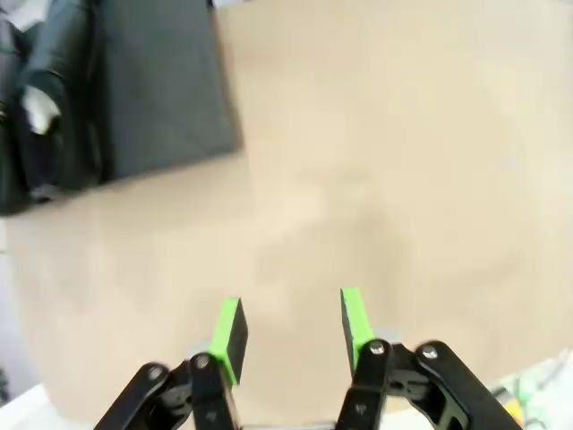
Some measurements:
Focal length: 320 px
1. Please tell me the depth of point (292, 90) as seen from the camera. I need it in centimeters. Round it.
37 cm
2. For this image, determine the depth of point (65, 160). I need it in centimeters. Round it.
27 cm
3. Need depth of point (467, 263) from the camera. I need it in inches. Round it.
14 in
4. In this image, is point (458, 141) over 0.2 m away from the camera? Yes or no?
yes
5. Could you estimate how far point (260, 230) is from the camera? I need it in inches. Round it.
15 in
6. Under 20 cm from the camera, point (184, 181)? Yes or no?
no
